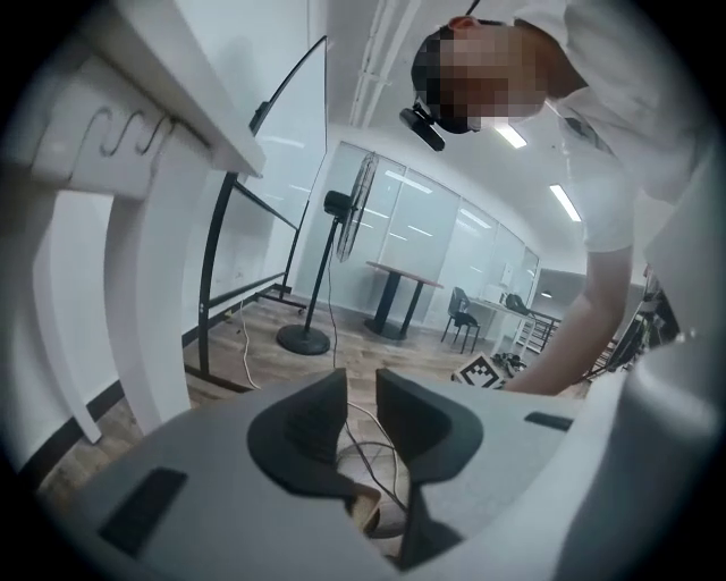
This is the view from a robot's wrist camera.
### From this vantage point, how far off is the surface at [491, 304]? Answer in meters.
2.39 meters

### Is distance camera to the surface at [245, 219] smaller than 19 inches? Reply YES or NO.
NO

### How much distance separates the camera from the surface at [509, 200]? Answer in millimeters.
2803 millimeters

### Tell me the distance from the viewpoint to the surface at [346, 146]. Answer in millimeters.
2145 millimeters

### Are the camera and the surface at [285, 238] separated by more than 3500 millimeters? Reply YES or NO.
NO

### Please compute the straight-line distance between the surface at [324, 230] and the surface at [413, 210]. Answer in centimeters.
143 centimeters

